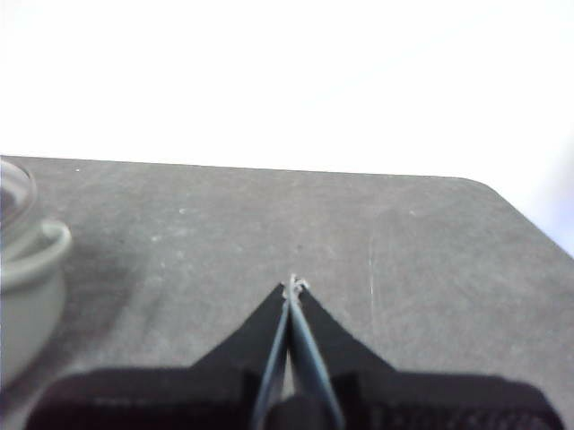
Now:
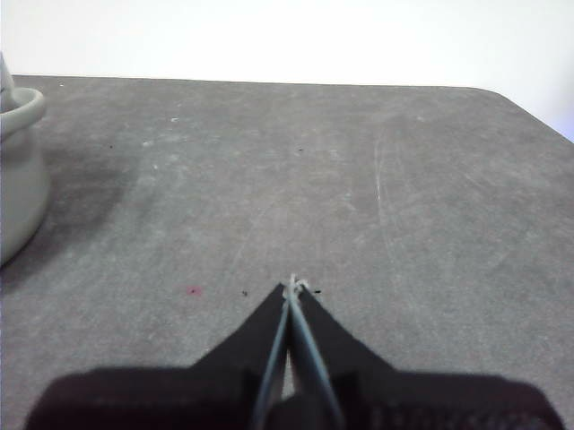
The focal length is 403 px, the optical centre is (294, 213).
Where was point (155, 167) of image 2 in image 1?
[163, 265]
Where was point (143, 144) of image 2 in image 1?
[152, 239]
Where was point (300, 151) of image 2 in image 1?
[299, 248]
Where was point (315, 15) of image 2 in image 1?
[316, 113]
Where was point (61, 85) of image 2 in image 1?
[77, 170]
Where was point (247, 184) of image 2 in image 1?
[247, 285]
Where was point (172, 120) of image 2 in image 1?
[180, 211]
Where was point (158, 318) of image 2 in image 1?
out of view
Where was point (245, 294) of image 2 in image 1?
hidden
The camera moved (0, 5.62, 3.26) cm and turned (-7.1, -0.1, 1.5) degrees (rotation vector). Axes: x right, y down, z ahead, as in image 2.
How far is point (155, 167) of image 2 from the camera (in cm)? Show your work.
Same point in image 1: (163, 265)
Lens distortion: small
Corrected for the turn = (163, 265) rotated by (7.1, 0.1, -1.5) degrees = (166, 218)
Disparity in y = 218 - 167 = 51 px
Pixels from centre = 218 - 213 = 5 px
Depth = (focal length · move down - pixels from centre · move ahead) / disparity = (403 · 5.62 - 5 · 3.26) / 51 = (2264.86 - 16.3) / 51 = 2248.56 / 51 = 44.1 cm
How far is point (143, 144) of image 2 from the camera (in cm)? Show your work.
Same point in image 1: (152, 239)
Lens distortion: small
Corrected for the turn = (152, 239) rotated by (7.1, 0.1, -1.5) degrees = (153, 193)
Disparity in y = 193 - 144 = 49 px
Pixels from centre = 193 - 213 = -20 px
Depth = (focal length · move down - pixels from centre · move ahead) / disparity = (403 · 5.62 - (-20) · 3.26) / 49 = (2264.86 - (-65.2)) / 49 = 2330.06 / 49 = 47.6 cm
